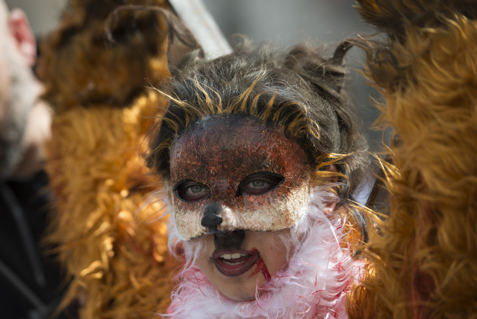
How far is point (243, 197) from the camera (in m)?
1.54
